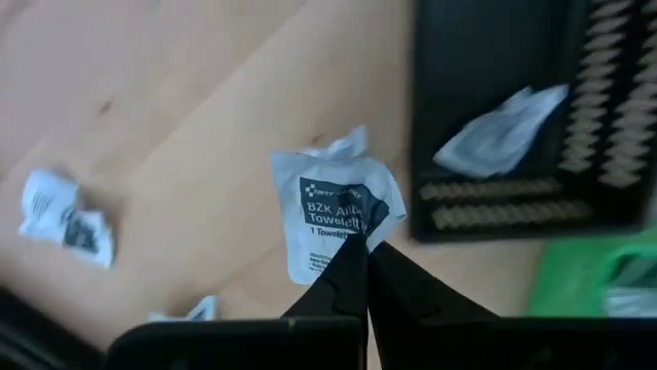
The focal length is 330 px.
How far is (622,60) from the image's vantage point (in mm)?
152

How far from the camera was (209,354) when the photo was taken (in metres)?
0.035

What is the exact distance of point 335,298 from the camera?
2.54 inches

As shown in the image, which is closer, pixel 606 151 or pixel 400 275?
pixel 400 275

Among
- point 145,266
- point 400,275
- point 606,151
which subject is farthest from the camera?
point 145,266

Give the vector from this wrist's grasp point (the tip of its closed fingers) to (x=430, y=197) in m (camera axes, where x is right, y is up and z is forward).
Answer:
(0.043, 0.014, 0.067)

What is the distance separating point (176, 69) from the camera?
0.171m

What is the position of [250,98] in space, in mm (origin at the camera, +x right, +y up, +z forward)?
(-43, 48, 177)

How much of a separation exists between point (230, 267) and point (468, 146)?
0.161 metres

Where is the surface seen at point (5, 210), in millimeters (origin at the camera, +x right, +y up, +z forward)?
(-196, -13, 198)

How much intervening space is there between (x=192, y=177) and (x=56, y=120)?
0.077 m

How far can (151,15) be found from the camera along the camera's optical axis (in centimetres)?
16.2

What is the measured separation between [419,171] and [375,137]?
0.032 metres

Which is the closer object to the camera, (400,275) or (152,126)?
(400,275)

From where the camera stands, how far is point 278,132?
184 millimetres

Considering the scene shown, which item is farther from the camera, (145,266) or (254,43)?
(145,266)

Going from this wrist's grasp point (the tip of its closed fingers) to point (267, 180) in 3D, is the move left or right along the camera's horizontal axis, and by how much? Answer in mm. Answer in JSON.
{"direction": "left", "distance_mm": 47}

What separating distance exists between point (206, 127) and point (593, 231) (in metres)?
0.199

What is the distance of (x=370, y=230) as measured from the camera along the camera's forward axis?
106 mm

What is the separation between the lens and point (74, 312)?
0.738 ft

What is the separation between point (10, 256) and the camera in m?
0.209

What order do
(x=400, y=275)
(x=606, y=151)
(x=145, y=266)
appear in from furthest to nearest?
(x=145, y=266)
(x=606, y=151)
(x=400, y=275)

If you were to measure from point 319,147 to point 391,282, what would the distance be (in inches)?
4.89

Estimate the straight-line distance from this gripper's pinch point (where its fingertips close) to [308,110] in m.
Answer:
0.096

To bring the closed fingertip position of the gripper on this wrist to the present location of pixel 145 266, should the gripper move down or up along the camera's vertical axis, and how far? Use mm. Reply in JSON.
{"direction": "down", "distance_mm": 31}

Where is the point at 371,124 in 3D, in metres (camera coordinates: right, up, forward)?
(0.022, 0.035, 0.183)

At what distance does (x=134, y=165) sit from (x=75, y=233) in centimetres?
5.5
